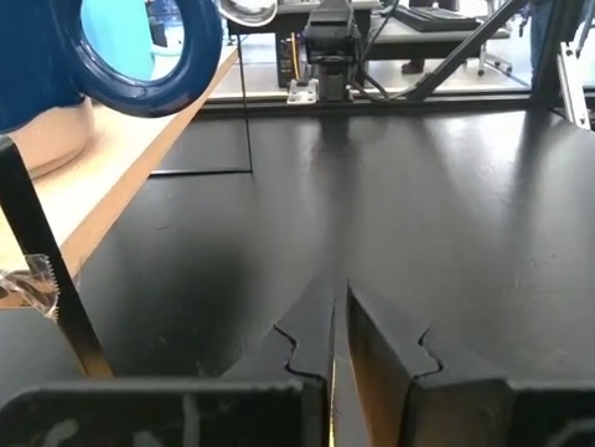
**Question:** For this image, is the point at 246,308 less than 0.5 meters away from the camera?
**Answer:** Yes

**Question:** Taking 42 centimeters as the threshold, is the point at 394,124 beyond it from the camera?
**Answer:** Yes

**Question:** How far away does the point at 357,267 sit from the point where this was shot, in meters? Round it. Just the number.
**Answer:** 0.33

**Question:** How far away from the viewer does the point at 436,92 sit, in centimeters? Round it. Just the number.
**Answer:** 74

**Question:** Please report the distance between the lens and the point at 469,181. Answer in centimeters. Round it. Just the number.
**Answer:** 45

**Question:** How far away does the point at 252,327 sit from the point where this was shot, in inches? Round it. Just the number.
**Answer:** 11

